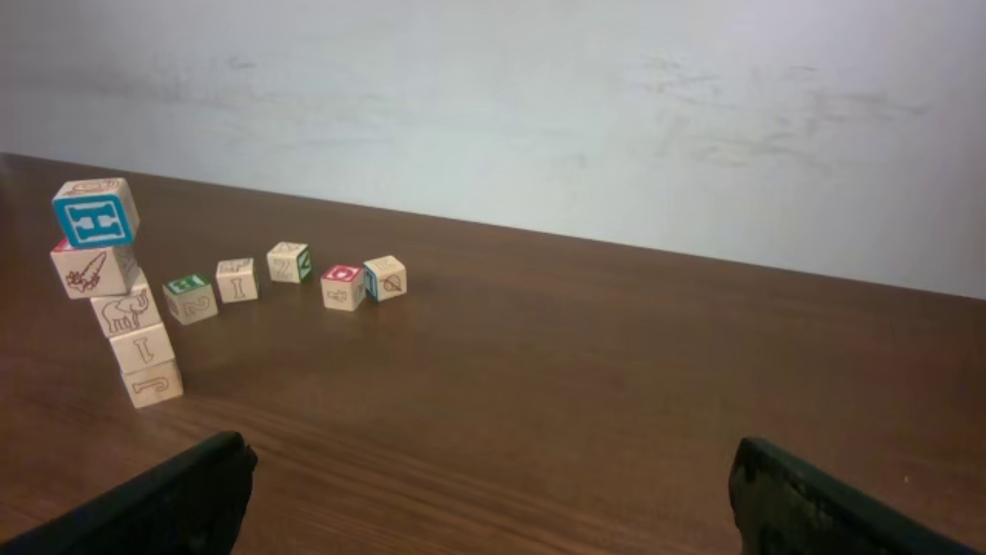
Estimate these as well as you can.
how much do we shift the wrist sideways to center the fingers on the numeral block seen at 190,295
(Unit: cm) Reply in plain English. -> 25.8cm to the left, roughly.
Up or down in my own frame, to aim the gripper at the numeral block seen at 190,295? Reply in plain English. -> Move down.
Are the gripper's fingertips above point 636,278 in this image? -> No.
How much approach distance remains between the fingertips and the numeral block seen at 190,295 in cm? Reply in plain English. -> It's 30.6cm.
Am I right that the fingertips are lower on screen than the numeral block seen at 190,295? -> Yes.
